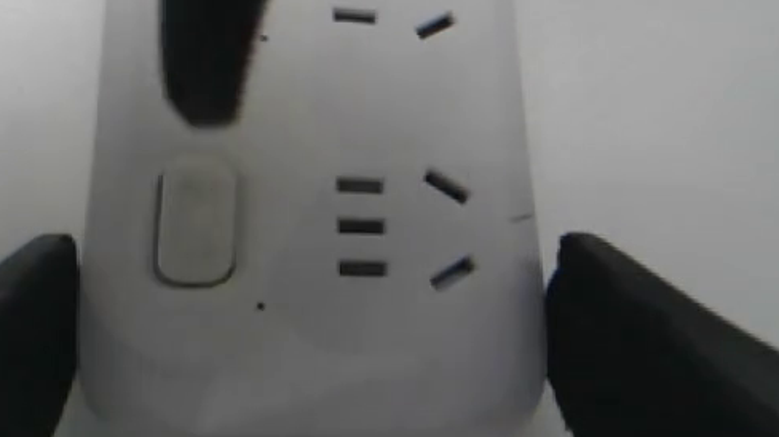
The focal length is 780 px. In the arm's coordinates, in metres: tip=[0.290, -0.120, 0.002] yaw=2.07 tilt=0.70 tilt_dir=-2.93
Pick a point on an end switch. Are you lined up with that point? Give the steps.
End switch: at (195, 227)
Going straight down, the gripper lands at: (322, 323)
Gap right in the image ~ -0.020 m
Gap up in the image ~ 0.013 m
Image right, in the arm's axes = (cos(yaw), sin(yaw)) = (cos(2.07), sin(2.07)) = (-0.479, 0.878)
Image up, in the arm's axes = (-sin(yaw), cos(yaw)) = (-0.878, -0.479)
Move = gap right * image right + gap up * image up = -0.020 * (-0.479, 0.878) + 0.013 * (-0.878, -0.479) = (-0.002, -0.024) m
New position = tip + move = (0.290, -0.120) + (-0.002, -0.024) = (0.288, -0.144) m
Distance to move = sqrt((-0.002)**2 + (-0.024)**2) = 0.024 m
Lined up (within 0.02 m)? 0.024 >= 0.02, so no
